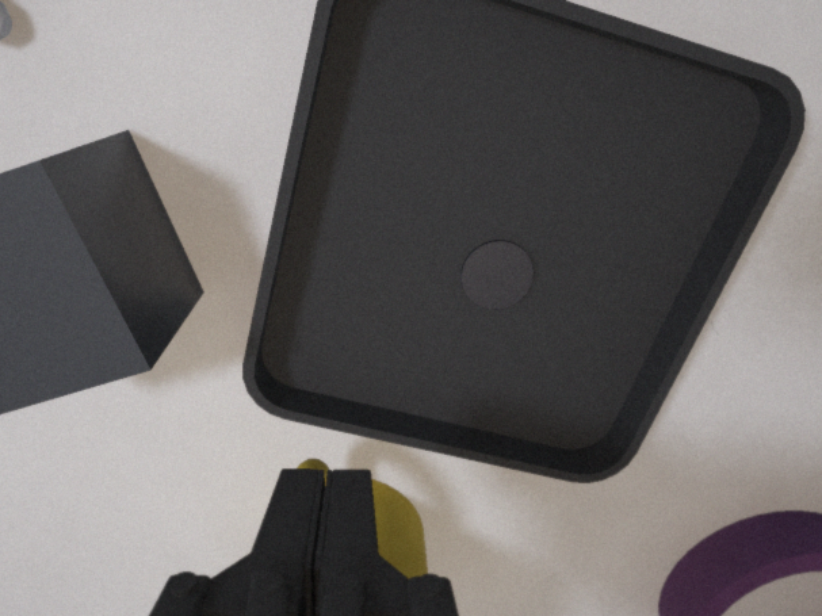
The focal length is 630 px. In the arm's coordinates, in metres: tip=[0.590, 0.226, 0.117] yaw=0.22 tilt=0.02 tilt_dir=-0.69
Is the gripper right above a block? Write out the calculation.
Block: pixel (64, 278)
Spot straight below the gripper: (342, 346)
Gap right in the image: about -0.066 m
Gap up in the image: about 0.045 m
Image right, in the arm's axes = (cos(yaw), sin(yaw)) = (cos(0.22), sin(0.22)) = (0.976, 0.218)
Image up, in the arm's axes = (-sin(yaw), cos(yaw)) = (-0.218, 0.976)
Move = gap right * image right + gap up * image up = -0.066 * (0.976, 0.218) + 0.045 * (-0.218, 0.976) = (-0.074, 0.030) m
Target = tip + move = (0.590, 0.226) + (-0.074, 0.030) = (0.516, 0.256) m
Length of the move = sqrt((-0.074)^2 + 0.030^2) = 0.080 m
Lined up (within 0.02 m)? 0.080 >= 0.02, so no
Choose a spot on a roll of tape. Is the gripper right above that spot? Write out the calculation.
Roll of tape: pixel (738, 573)
Spot straight below the gripper: (342, 346)
Gap right in the image: about 0.157 m
Gap up in the image: about -0.089 m
Image right, in the arm's axes = (cos(yaw), sin(yaw)) = (cos(0.22), sin(0.22)) = (0.976, 0.218)
Image up, in the arm's axes = (-sin(yaw), cos(yaw)) = (-0.218, 0.976)
Move = gap right * image right + gap up * image up = 0.157 * (0.976, 0.218) + (-0.089) * (-0.218, 0.976) = (0.173, -0.053) m
Target = tip + move = (0.590, 0.226) + (0.173, -0.053) = (0.763, 0.173) m
Length of the move = sqrt(0.173^2 + (-0.053)^2) = 0.181 m
Lined up (within 0.02 m)? 0.181 >= 0.02, so no
